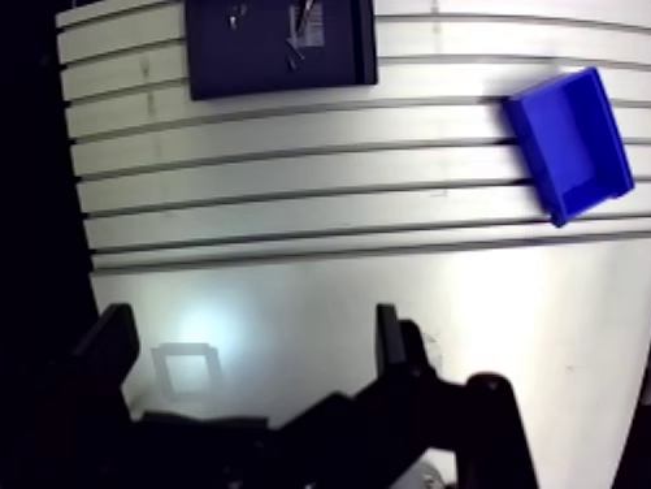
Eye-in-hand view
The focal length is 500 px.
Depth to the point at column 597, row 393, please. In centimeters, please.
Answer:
Roughly 64.6 cm.
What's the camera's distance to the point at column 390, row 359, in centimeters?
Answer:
Roughly 13.0 cm.
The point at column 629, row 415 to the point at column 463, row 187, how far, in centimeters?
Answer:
Roughly 47.7 cm.
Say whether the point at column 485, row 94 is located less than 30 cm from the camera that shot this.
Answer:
No.
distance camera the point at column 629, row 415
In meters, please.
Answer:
Roughly 0.658 m.
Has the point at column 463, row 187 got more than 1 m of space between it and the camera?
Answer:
No.
